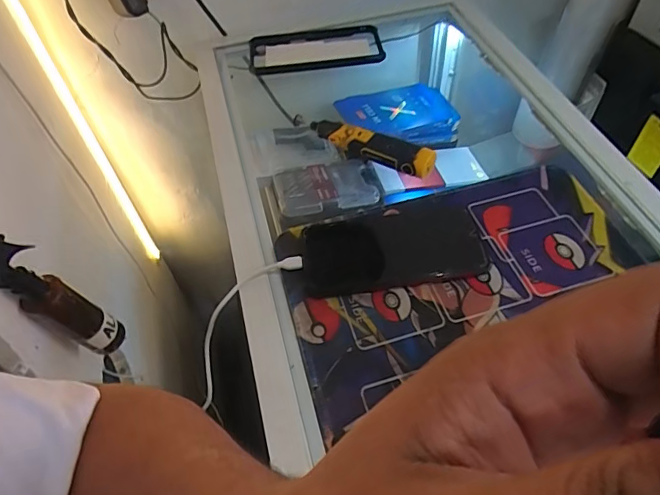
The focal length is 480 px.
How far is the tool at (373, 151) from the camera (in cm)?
49.1
